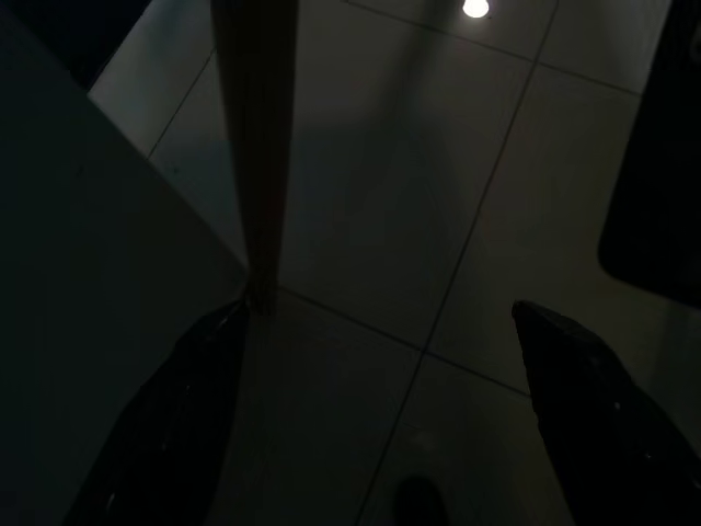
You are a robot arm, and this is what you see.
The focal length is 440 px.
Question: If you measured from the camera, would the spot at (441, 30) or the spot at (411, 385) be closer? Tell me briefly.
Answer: The spot at (411, 385).

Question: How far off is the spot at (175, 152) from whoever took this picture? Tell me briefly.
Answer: 802 mm or so.

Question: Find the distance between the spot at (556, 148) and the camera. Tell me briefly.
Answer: About 784 mm from the camera.

